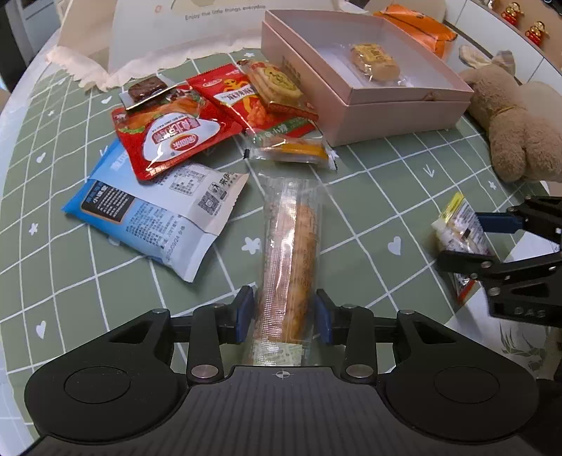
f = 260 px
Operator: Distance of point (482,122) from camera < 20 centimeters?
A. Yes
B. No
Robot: B. No
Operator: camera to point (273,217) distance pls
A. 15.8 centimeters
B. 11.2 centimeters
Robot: A. 15.8 centimeters
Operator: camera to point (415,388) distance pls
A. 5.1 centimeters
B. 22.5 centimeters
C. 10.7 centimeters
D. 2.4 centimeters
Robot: A. 5.1 centimeters
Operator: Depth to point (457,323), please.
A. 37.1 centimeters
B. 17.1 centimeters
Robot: B. 17.1 centimeters
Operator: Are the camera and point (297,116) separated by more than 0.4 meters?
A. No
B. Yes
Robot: A. No
